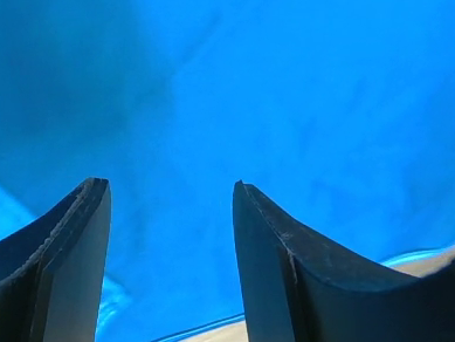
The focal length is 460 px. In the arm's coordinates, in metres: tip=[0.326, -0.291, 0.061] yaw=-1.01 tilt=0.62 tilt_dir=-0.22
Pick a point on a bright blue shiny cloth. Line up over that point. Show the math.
Bright blue shiny cloth: pixel (315, 26)
Where the gripper would land: (119, 134)
Gap right in the image ≈ 0.093 m
Gap up in the image ≈ 0.036 m
Image right, in the arm's axes = (cos(yaw), sin(yaw)) = (cos(-1.01), sin(-1.01)) = (0.532, -0.847)
Image up, in the arm's axes = (-sin(yaw), cos(yaw)) = (0.847, 0.532)
Move = gap right * image right + gap up * image up = 0.093 * (0.532, -0.847) + 0.036 * (0.847, 0.532) = (0.080, -0.060) m
Target = tip + move = (0.326, -0.291) + (0.080, -0.060) = (0.406, -0.351) m
Distance to move = sqrt(0.080^2 + (-0.060)^2) = 0.100 m
Lined up before the move (within 0.02 m)? 0.100 >= 0.02, so no
